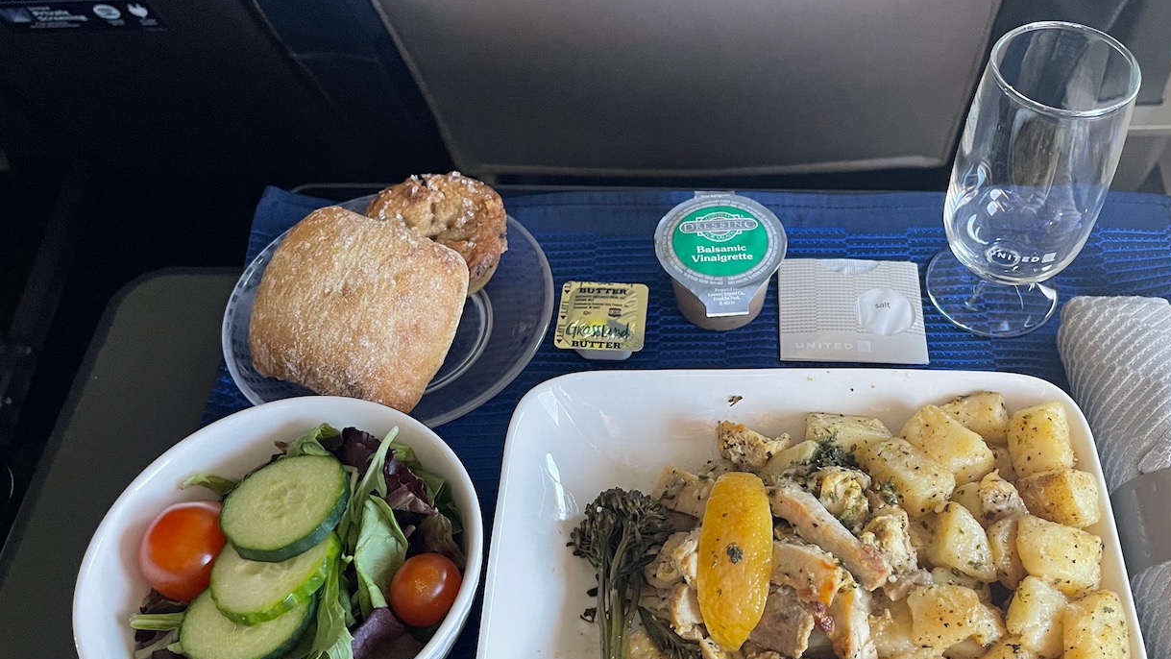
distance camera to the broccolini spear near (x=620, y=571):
14.2 inches
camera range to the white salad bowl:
14.3 inches
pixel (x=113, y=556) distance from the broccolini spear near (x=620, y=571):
6.3 inches
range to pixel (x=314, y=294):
14.9 inches
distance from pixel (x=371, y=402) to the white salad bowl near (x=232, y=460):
2.0 inches
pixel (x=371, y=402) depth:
14.3 inches
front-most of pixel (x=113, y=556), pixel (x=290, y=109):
pixel (x=113, y=556)
